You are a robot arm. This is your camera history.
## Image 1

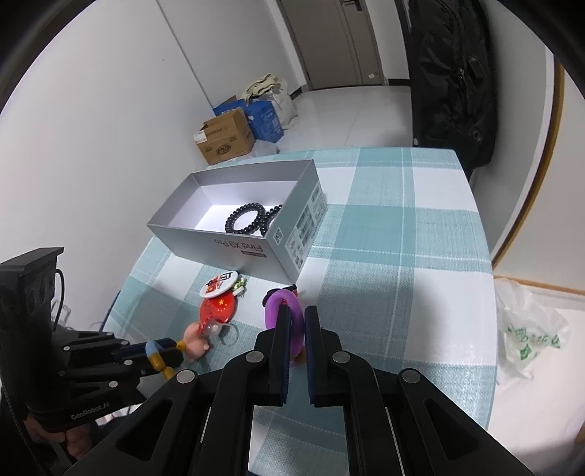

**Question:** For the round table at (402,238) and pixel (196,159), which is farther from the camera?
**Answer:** Of the round table at (402,238) and pixel (196,159), the more distant from the viewpoint is pixel (196,159).

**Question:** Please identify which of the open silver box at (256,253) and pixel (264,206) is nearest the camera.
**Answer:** Of the open silver box at (256,253) and pixel (264,206), the camera is closer to the open silver box at (256,253).

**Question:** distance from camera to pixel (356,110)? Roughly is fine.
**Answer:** The depth of pixel (356,110) is 1.39 m.

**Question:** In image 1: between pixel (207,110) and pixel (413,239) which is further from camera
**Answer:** Comparing how far pixel (207,110) and pixel (413,239) are from the camera, the farther is pixel (207,110).

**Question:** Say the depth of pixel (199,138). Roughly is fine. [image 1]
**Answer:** Pixel (199,138) is at a depth of 0.99 m.

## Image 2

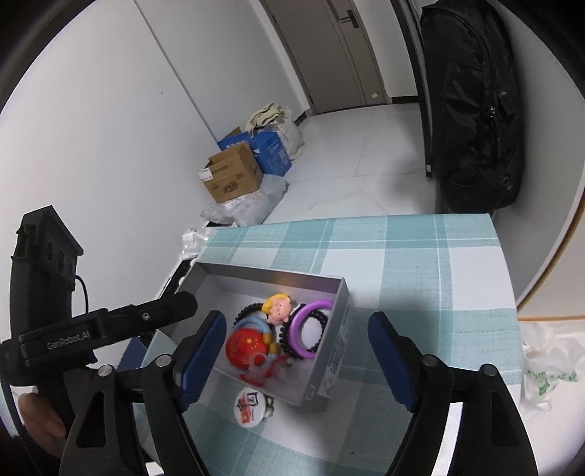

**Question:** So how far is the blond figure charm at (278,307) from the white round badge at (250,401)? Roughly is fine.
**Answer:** Measured point to point, the blond figure charm at (278,307) and the white round badge at (250,401) are 0.09 m apart.

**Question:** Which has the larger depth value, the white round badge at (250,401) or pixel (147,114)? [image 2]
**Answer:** Ranking the white round badge at (250,401) and pixel (147,114) by depth, the farther comes out as pixel (147,114).

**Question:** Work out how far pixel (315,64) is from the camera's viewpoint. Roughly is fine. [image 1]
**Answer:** Pixel (315,64) appears at a camera distance of 1.77 m.

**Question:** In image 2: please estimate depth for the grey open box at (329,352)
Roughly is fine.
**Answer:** From the lens, the grey open box at (329,352) is about 0.15 m away.

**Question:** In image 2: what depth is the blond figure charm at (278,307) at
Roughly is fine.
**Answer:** From where the picture was taken, the blond figure charm at (278,307) is about 0.20 m away.

